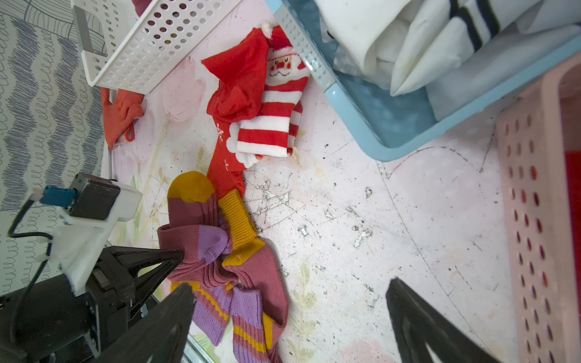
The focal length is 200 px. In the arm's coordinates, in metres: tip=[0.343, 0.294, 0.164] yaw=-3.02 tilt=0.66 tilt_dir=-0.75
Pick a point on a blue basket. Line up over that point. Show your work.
Blue basket: at (392, 125)
Where the gripper would land: (347, 229)
Gap right in the image ≈ 0.046 m
Gap up in the image ≈ 0.101 m
Image right, in the arm's axes = (cos(yaw), sin(yaw)) = (cos(-3.02), sin(-3.02)) = (-0.993, -0.121)
Image up, in the arm's axes = (-sin(yaw), cos(yaw)) = (0.121, -0.993)
Move = gap right × image right + gap up × image up = 0.046 × (-0.993, -0.121) + 0.101 × (0.121, -0.993) = (-0.033, -0.106) m
New position = tip + move = (0.343, 0.294) + (-0.033, -0.106) = (0.310, 0.188) m
Distance to move = √((-0.033)² + (-0.106)²) = 0.111 m
Already lined up (within 0.02 m)? 0.111 ≥ 0.02, so no
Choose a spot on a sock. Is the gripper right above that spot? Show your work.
Sock: at (247, 306)
Where the gripper would land: (347, 229)
Gap right in the image ≈ -0.132 m
Gap up in the image ≈ -0.111 m
Image right, in the arm's axes = (cos(yaw), sin(yaw)) = (cos(-3.02), sin(-3.02)) = (-0.993, -0.121)
Image up, in the arm's axes = (-sin(yaw), cos(yaw)) = (0.121, -0.993)
Move = gap right × image right + gap up × image up = -0.132 × (-0.993, -0.121) + (-0.111) × (0.121, -0.993) = (0.118, 0.126) m
New position = tip + move = (0.343, 0.294) + (0.118, 0.126) = (0.461, 0.420) m
Distance to move = √(0.118² + 0.126²) = 0.173 m
Lined up (within 0.02 m)? 0.173 ≥ 0.02, so no
